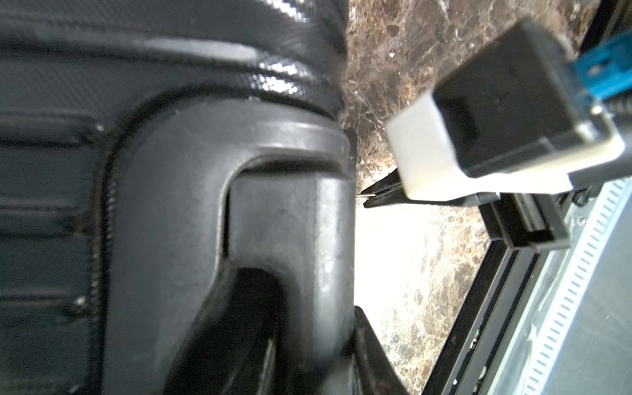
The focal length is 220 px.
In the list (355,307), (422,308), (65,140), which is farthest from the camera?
(422,308)

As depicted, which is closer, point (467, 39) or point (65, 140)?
point (65, 140)

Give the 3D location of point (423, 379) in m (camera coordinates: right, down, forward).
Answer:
(0.143, 0.224, 0.283)

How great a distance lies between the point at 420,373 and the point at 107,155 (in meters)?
0.373

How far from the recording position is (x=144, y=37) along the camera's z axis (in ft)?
0.163

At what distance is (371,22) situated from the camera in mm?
279

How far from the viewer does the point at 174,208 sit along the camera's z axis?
0.053m

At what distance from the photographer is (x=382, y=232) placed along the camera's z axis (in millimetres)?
278

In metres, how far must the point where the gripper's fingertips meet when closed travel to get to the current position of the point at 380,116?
0.247

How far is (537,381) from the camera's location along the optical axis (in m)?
0.297

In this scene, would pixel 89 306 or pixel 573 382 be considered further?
pixel 573 382

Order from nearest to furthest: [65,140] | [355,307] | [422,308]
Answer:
[65,140] → [355,307] → [422,308]

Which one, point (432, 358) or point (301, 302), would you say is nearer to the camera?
point (301, 302)

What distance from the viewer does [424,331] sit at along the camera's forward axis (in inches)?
11.17

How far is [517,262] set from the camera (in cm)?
29.9

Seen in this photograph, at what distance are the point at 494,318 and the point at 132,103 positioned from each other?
41.6 cm

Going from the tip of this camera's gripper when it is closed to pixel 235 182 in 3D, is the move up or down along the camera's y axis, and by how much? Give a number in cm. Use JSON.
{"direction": "up", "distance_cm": 5.3}

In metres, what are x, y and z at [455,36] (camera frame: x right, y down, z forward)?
(0.187, -0.191, 0.288)

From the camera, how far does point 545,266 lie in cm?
30.1

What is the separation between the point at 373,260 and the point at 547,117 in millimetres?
246

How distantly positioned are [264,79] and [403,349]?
335mm

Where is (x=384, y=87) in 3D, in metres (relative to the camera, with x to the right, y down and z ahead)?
(0.092, -0.124, 0.280)

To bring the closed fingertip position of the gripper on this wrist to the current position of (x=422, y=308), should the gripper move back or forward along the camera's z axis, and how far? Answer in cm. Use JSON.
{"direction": "forward", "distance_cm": 18.8}

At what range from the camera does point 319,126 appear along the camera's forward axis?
0.062m

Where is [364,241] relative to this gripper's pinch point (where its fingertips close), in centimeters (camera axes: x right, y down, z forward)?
(6.6, 0.6, 18.0)

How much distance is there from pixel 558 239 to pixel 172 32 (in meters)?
0.170

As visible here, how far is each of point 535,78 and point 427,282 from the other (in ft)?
0.934
